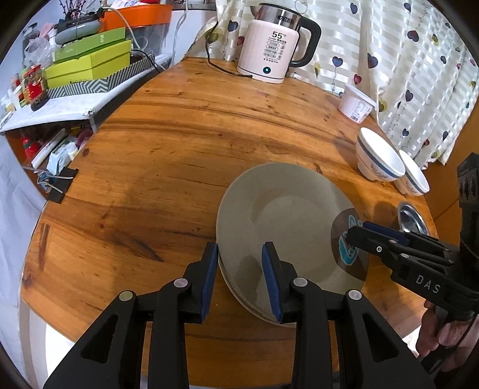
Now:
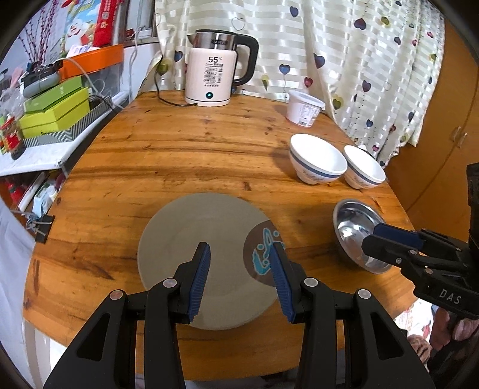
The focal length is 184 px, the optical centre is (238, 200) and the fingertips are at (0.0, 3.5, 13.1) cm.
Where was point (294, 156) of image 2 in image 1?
[365, 148]
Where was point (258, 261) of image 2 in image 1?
[344, 250]
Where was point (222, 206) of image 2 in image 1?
[311, 184]
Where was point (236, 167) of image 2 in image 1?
[305, 147]
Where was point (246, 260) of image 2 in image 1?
[333, 247]
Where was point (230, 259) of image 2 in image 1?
[318, 244]
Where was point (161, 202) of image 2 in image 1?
[230, 168]
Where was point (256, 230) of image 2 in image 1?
[342, 216]
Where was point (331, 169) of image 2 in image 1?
[395, 169]
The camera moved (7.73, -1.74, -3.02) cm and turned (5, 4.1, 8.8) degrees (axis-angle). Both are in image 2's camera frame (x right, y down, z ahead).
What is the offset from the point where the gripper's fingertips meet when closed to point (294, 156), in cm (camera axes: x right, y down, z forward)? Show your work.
In image 1: (365, 148)
Lens distortion: too large to triangulate
Depth by eye ≈ 27.9 cm
Right of the camera ≈ 9.1 cm
Down from the camera ≈ -7.1 cm
Offset = (right, down, depth) - fingertips = (9.1, -7.1, 27.9) - (0.0, 3.5, 13.1) = (9.1, -10.6, 14.8) cm
Is that point where the fingertips would close? no
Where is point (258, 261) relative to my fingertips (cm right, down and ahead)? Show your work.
In image 1: (344, 250)
Lens distortion: too large to triangulate
Depth by eye ≈ 18.2 cm
Right of the camera ≈ 2.1 cm
Down from the camera ≈ 6.3 cm
Offset = (right, down, depth) - fingertips = (2.1, 6.3, 18.2) - (0.0, 3.5, 13.1) = (2.1, 2.8, 5.1) cm
Is that point where the fingertips would close? no
